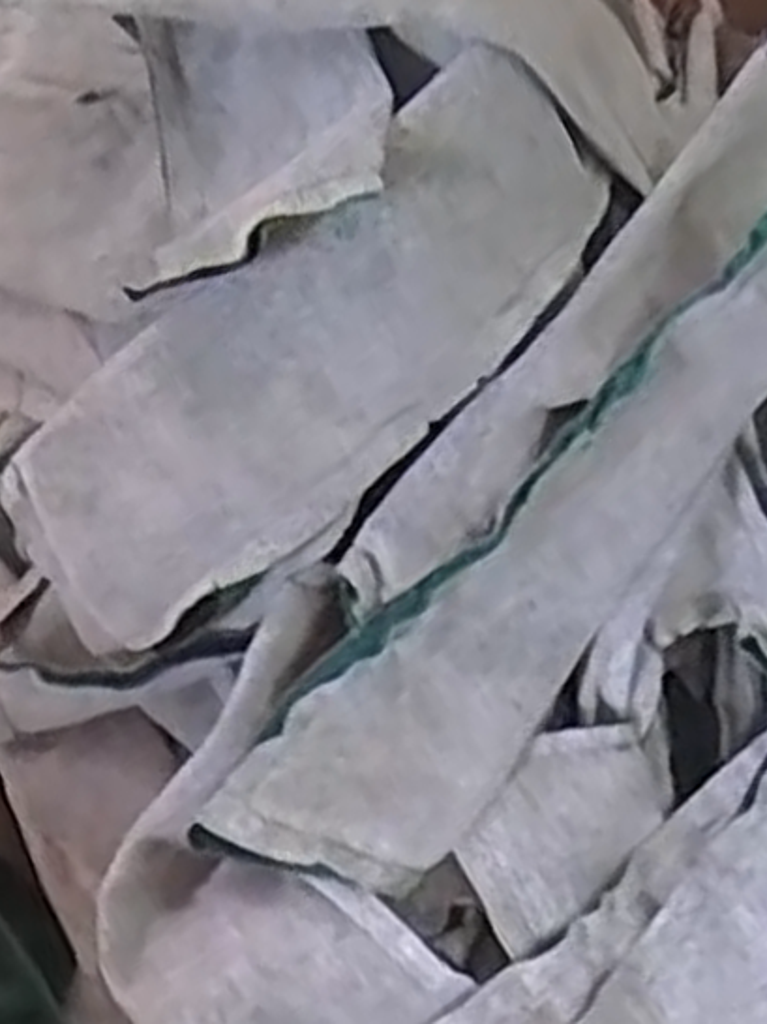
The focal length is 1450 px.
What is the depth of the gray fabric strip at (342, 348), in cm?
29.7
